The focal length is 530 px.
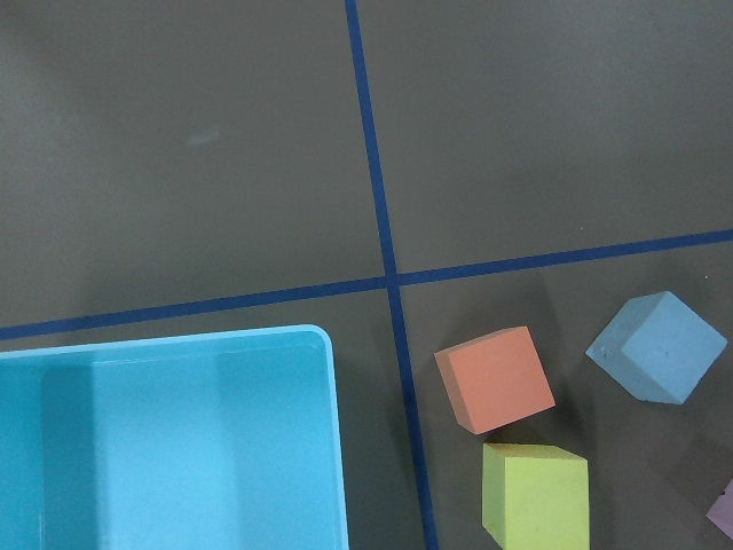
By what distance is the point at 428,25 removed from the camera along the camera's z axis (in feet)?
1.56

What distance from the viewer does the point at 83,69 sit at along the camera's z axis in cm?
45.3

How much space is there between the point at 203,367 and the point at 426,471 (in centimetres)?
19.7

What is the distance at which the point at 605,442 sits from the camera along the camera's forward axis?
43.7 centimetres

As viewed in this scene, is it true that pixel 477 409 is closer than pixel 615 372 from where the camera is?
Yes

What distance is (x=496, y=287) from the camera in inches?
17.65

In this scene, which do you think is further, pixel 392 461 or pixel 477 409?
pixel 392 461

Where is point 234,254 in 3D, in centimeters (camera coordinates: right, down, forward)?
(-10.9, -1.8, 43.9)

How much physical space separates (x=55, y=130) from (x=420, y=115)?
1.015ft

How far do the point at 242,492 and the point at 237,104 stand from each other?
12.52 inches

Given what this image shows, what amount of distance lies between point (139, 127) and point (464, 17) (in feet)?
0.99

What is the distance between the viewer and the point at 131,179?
0.44 metres

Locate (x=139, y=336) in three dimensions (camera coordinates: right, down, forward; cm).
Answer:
(-18.3, 4.8, 42.7)

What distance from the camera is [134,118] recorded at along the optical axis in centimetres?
44.9

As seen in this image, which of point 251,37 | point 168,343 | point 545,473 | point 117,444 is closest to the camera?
point 168,343

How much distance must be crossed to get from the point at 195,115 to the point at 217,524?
33.2cm

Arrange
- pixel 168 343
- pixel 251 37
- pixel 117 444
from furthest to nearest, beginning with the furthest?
pixel 251 37, pixel 117 444, pixel 168 343

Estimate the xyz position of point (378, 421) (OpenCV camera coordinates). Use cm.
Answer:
(1.0, 11.6, 42.9)

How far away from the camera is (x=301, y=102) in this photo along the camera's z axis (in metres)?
0.46

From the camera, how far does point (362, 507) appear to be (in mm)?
420

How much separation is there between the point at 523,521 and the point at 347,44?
0.41 meters

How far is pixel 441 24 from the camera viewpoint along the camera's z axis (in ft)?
1.56

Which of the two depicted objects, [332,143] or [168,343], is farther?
[332,143]
